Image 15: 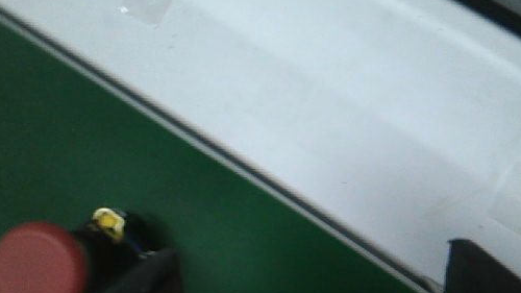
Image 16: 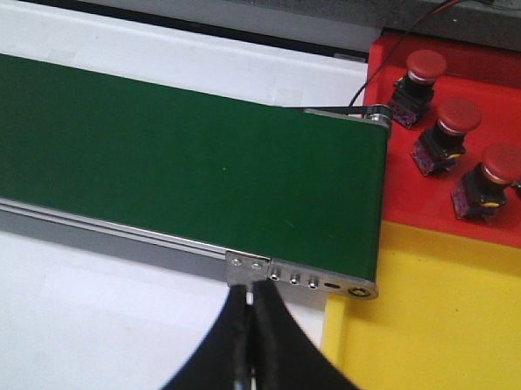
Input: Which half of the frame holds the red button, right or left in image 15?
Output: left
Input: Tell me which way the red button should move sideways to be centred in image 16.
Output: left
